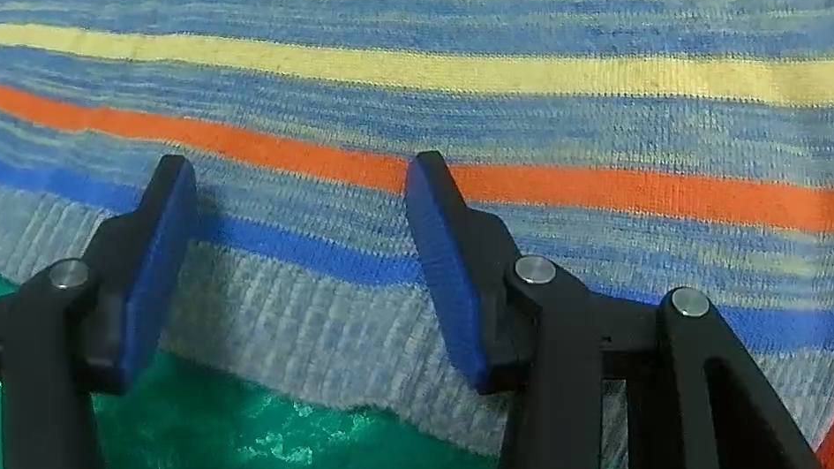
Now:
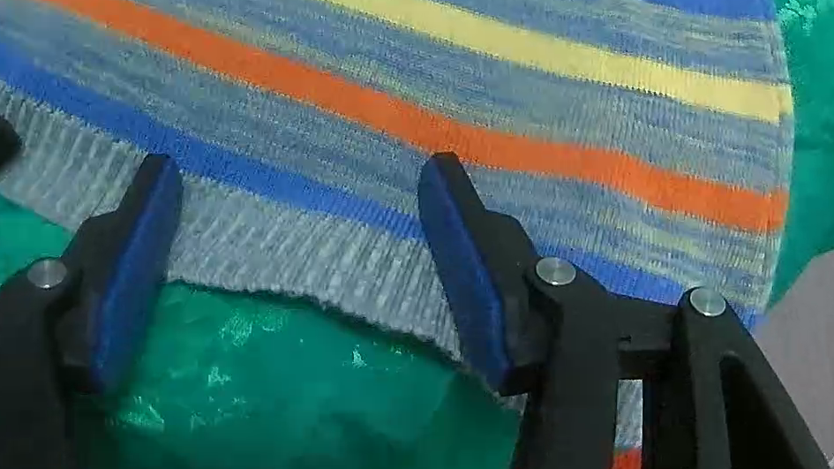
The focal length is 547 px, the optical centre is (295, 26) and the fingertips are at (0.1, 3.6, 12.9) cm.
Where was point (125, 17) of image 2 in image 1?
[200, 136]
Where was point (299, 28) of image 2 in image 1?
[367, 120]
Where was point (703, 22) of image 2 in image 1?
out of view
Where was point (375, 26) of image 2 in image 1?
[438, 100]
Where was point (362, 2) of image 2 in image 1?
[422, 78]
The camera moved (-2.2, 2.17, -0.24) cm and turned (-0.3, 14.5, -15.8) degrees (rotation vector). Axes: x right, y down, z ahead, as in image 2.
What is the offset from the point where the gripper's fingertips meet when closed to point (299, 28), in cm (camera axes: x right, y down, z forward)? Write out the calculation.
Match in image 1: (367, 120)
Lens distortion: small
With the camera's turn undone = (367, 120) rotated by (0.3, -14.5, 15.8) degrees = (201, 115)
Shift in x = 201 - 299 = -98 px
Pixels from centre = 201 - 295 = -94 px
Depth = (focal length * move right - pixels from centre * move ahead) / shift = (547 * (-2.2) - (-94) * (-0.24)) / (-98) = (-1203.4 - 22.56) / (-98) = -1225.96 / (-98) = 12.5 cm
Right of the camera = (x - centre x) * depth / focal length = (299 - 295) * 12.5 / 547 = 0.1 cm
Down from the camera = (y - centre y) * depth / focal length = (28 - 26) * 12.5 / 547 = 0.0 cm
From the fingertips = (right, down, depth) - fingertips = (0.1, 0.0, 12.5) - (0.1, 3.6, 12.9) = (0.0, -3.6, -0.4) cm
Between the fingers? no
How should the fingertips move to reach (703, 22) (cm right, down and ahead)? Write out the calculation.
Match in image 1: out of view, so can't triangulate
Depth: about 11.6 cm
Right of the camera: about 10.9 cm
Down from the camera: about -0.1 cm
From the fingertips = (right, down, depth) - fingertips = (10.9, -0.1, 11.6) - (0.1, 3.6, 12.9) = (10.8, -3.7, -1.3) cm
Between the fingers? no
